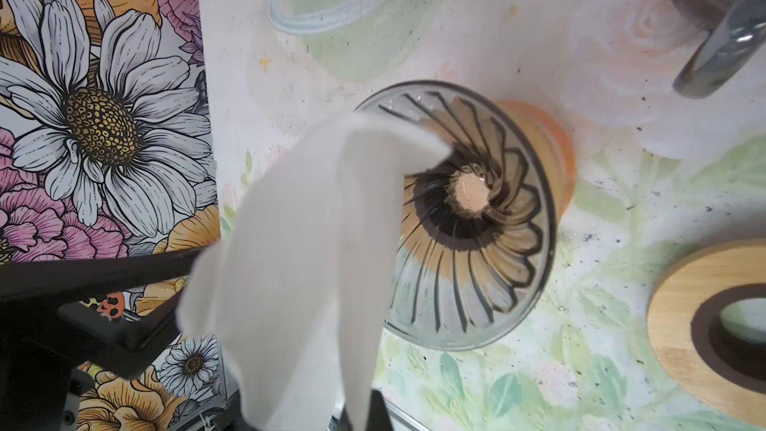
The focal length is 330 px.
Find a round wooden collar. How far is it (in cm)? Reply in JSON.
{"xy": [696, 355], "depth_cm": 19.3}
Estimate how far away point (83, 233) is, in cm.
48.4
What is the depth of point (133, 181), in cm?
52.0
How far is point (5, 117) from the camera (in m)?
0.40
